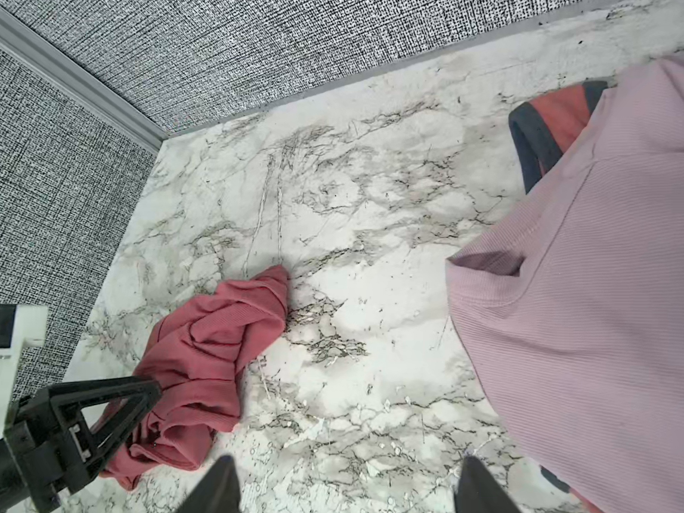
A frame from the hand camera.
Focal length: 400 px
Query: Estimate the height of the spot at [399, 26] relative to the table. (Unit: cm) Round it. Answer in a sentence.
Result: Its height is 2 cm.
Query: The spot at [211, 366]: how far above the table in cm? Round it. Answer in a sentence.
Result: Its height is 4 cm.
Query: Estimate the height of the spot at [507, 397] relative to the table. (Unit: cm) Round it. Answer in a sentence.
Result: Its height is 3 cm.
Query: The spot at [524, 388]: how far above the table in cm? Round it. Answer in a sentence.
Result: It's 4 cm up.
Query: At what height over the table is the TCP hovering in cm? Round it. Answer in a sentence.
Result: The drop is 22 cm.
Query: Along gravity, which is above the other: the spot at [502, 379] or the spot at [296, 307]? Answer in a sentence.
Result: It's the spot at [502, 379].
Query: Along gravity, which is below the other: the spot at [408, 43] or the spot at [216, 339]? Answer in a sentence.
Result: It's the spot at [408, 43].
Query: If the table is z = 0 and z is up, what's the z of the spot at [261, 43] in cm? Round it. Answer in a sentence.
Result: Its height is 6 cm.
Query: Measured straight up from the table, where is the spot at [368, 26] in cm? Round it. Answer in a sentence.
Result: Its height is 3 cm.
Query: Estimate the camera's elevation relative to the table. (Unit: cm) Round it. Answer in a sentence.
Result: It's 31 cm up.
